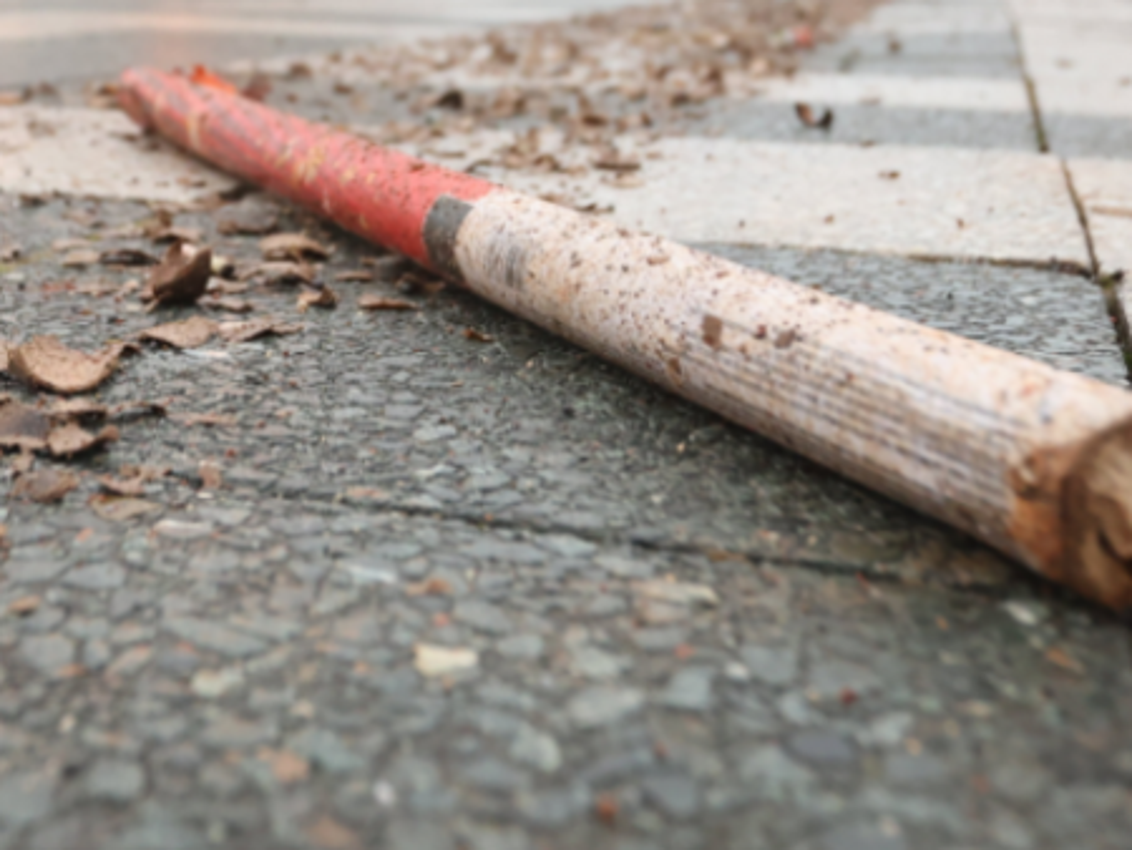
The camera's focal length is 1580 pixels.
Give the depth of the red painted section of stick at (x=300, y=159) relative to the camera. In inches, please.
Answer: Maybe 26.1 inches.
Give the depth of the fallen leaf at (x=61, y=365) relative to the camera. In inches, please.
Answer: Maybe 19.7 inches.
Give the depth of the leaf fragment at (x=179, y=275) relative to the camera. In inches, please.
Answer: Maybe 22.1 inches.
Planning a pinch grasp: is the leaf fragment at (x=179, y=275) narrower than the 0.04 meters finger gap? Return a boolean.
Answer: true
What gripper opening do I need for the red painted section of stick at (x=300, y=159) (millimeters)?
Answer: About 33 millimeters.
